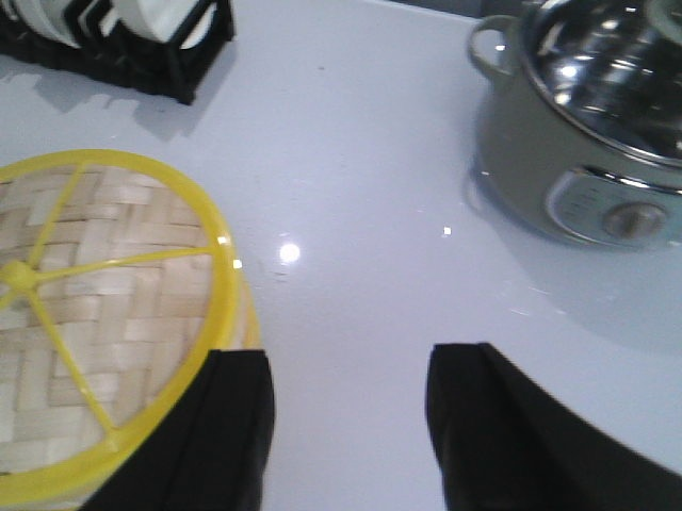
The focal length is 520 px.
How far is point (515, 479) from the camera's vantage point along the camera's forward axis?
0.077m

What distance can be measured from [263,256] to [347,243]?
79 mm

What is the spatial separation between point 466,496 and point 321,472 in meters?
0.339

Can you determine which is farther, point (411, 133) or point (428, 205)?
point (411, 133)

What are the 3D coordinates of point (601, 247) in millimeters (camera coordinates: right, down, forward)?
(242, 4, 486)

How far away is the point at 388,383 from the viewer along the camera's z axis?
424 millimetres

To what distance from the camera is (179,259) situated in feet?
1.021

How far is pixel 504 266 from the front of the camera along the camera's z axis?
1.573ft

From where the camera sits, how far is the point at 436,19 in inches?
25.32

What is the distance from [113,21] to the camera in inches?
21.15

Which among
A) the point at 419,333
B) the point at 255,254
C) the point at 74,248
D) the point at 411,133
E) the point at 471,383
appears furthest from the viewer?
the point at 411,133

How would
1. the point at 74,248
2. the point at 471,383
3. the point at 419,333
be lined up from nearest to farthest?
the point at 471,383, the point at 74,248, the point at 419,333

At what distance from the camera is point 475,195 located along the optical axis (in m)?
0.518

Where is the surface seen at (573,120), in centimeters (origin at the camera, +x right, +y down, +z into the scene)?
(16.9, -8.8, 37.8)

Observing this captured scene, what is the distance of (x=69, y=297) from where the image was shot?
0.283 meters

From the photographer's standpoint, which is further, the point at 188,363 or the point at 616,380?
the point at 616,380

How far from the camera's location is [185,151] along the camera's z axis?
1.761ft

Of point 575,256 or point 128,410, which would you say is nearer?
point 128,410

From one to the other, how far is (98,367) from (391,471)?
0.228m

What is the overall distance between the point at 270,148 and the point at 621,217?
32.7cm

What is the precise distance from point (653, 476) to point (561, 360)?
40.1 centimetres

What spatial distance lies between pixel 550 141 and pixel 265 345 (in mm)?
277

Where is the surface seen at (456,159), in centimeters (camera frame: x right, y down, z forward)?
(12.2, -8.7, 54.0)
